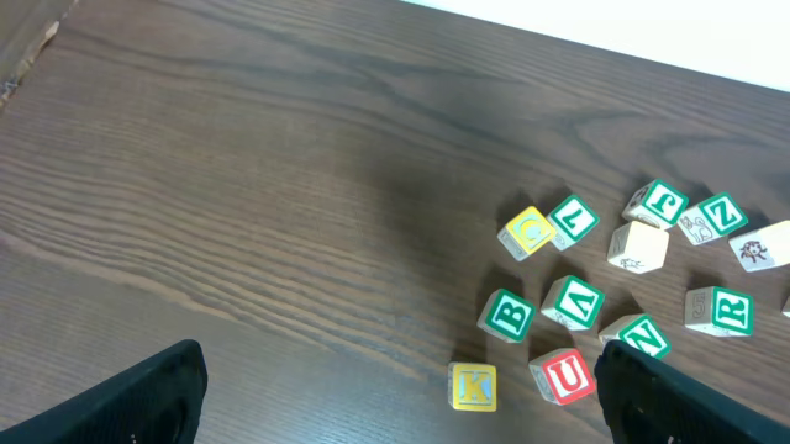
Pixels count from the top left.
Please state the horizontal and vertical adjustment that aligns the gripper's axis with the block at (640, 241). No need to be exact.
7 in to the right and 3 in down
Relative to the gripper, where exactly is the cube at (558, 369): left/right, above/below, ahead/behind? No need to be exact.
4 in to the right, 6 in down and 5 in forward
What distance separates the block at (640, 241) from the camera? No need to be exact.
12 in
